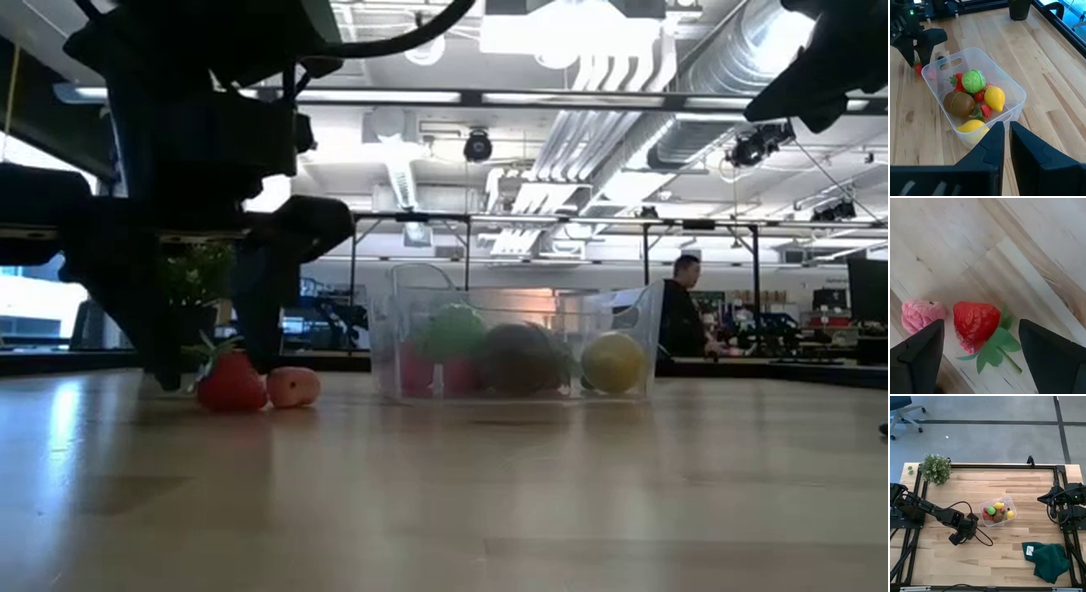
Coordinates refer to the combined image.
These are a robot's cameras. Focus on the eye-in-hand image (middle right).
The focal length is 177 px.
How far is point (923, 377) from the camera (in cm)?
7.0
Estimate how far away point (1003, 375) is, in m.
0.122
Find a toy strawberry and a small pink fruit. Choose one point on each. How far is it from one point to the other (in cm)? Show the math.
Toy strawberry: at (976, 324), depth ≈ 9.5 cm
Small pink fruit: at (923, 315), depth ≈ 10.6 cm
Offset in the image plane ≈ 3.1 cm
Depth offset = 10.6 - 9.5 = 1.1 cm
Straight-line distance = √(offset in the image plane² + depth offset²) = √(3.1² + 1.1²) = 3.3 cm
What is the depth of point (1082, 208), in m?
0.108
